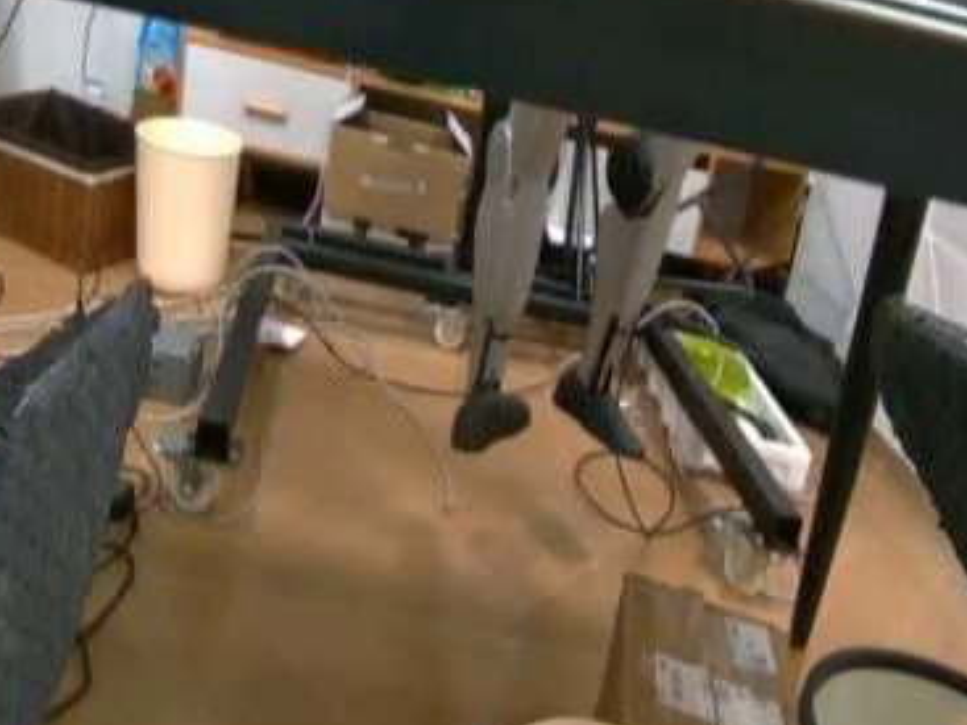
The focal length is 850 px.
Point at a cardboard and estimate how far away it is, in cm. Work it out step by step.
Location: (396, 170)
Edges: (329, 161), (461, 187)
Size in the image = sqrt((461 - 329)**2 + (187 - 161)**2) = 135 px
Physical size ~ 33.8 cm
Depth = focal length * physical size / size in the image = 850 * 33.8 / 135 = 212.8 cm
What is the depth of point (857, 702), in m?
0.637
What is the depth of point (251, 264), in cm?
200.9
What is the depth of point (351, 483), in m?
1.536
